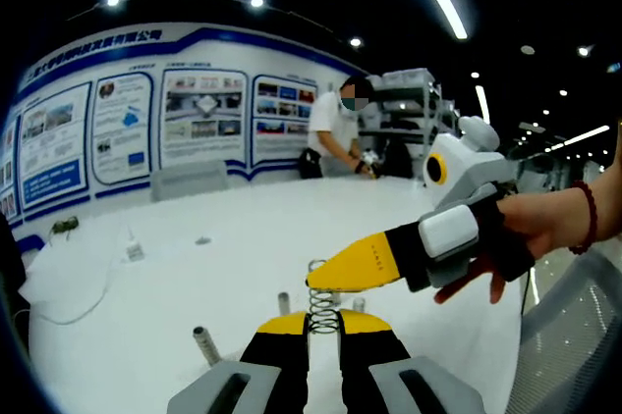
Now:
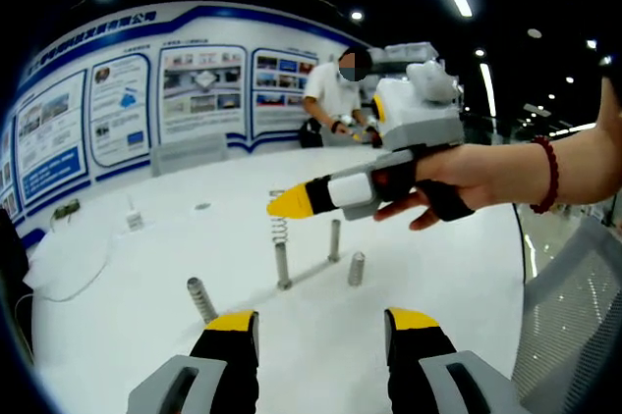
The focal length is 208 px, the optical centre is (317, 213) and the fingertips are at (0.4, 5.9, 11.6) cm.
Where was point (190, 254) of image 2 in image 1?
[191, 294]
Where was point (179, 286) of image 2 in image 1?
[182, 330]
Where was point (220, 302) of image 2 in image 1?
[223, 347]
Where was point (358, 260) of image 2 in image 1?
[359, 304]
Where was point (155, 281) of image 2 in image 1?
[157, 319]
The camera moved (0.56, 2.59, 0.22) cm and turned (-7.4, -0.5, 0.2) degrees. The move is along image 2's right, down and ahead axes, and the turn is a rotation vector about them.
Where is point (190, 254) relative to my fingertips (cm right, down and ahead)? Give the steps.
In image 1: (191, 294)
Lens distortion: too large to triangulate
Depth ≈ 27.3 cm
Right of the camera ≈ -19.6 cm
Down from the camera ≈ 6.3 cm
From the fingertips = (right, down, depth) − fingertips = (-19.6, 6.3, 27.3) − (0.4, 5.9, 11.6) = (-20.0, 0.4, 15.7) cm
Would the fingertips close on that exact spot? no
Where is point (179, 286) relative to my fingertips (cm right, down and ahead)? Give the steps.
In image 1: (182, 330)
Lens distortion: too large to triangulate
Depth ≈ 21.0 cm
Right of the camera ≈ -17.5 cm
Down from the camera ≈ 9.3 cm
From the fingertips = (right, down, depth) − fingertips = (-17.5, 9.3, 21.0) − (0.4, 5.9, 11.6) = (-17.9, 3.4, 9.4) cm
Would the fingertips close on that exact spot? no
